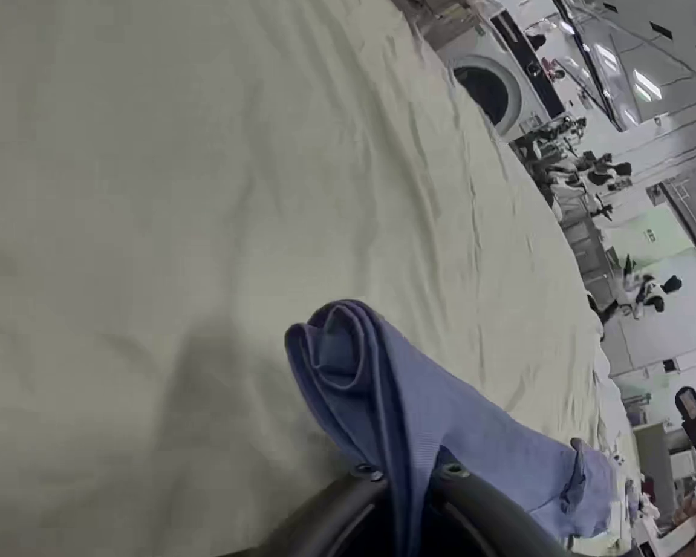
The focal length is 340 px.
From where this photo was taken, how far away is the spot at pixel (470, 79) in centimeters? A rough figure will do. -> about 133 cm
Check which of the spot at pixel (667, 488) and the spot at pixel (240, 464) is farther from the camera. -> the spot at pixel (667, 488)
depth from camera for the spot at pixel (593, 307)
[centimeters] A rough figure will do. -> about 373 cm
Roughly how far is the spot at pixel (470, 79) from the spot at pixel (667, 488) in the actual scene in centimeters? A rough figure will do. -> about 383 cm
So how far away from us is the spot at pixel (502, 316) in this picture in centimeters? A rough figure will do. -> about 40 cm
